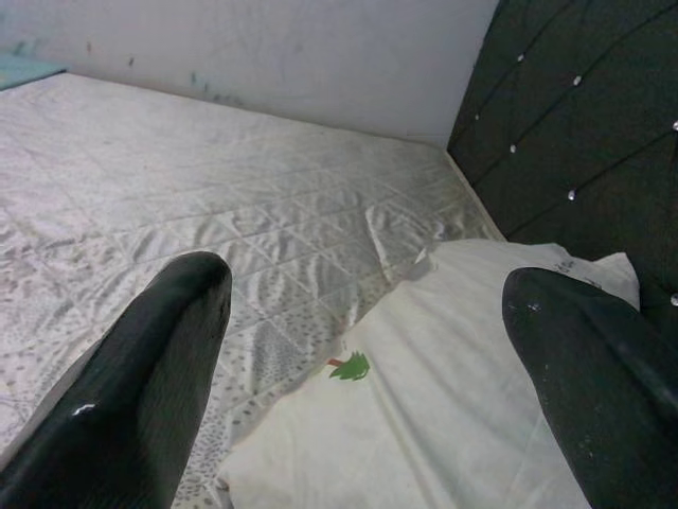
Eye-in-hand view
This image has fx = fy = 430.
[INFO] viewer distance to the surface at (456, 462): 0.317 m
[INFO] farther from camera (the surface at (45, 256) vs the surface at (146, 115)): the surface at (146, 115)
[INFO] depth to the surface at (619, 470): 0.066 m
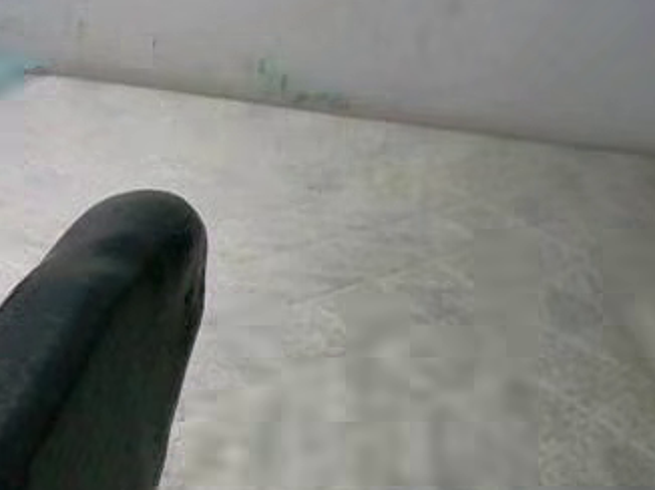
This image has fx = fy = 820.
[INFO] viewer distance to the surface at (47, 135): 1.143 m
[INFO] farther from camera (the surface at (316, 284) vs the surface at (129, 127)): the surface at (129, 127)
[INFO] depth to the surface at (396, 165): 1.177 m
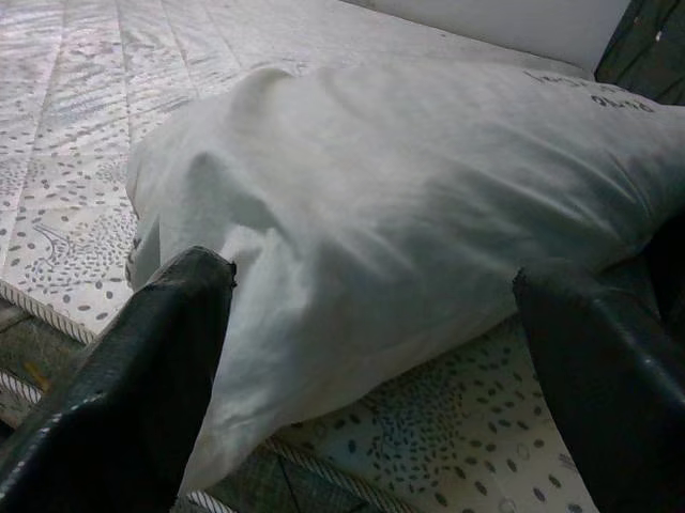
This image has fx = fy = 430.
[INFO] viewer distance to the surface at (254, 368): 0.175 m
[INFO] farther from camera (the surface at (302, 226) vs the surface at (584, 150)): the surface at (584, 150)
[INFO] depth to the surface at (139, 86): 0.639 m
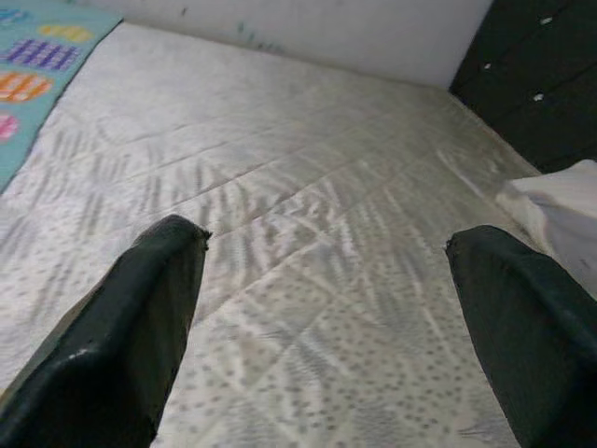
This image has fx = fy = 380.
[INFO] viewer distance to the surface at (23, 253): 0.459 m
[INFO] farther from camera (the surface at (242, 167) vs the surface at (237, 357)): the surface at (242, 167)
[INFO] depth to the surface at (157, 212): 0.570 m
